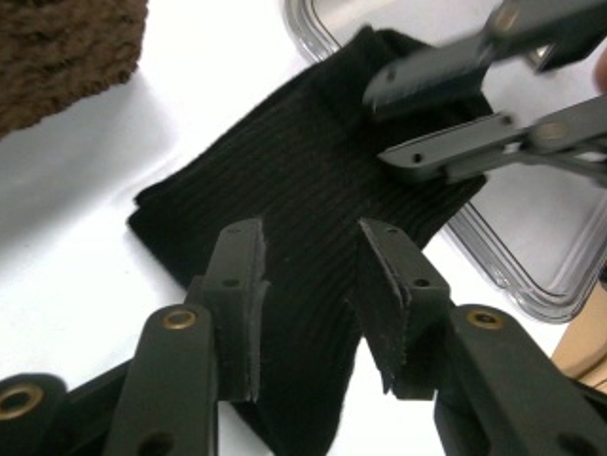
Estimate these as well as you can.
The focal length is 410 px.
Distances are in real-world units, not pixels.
The straight-line distance between point x=38, y=124 and point x=596, y=348 is 14.3 in.
Compared with point x=298, y=274, point x=203, y=105 is farther from the lens by 1.2 in.
The scene depth at point x=429, y=141 is 5.3 in.
The photo places point x=274, y=42 at a depth of 6.9 in.
From the viewpoint of this photo, point x=596, y=348 is 12.1 in away.
The scene depth at point x=35, y=111 is 4.5 in.
Looking through the camera, point x=38, y=124 is about 4.8 in away.
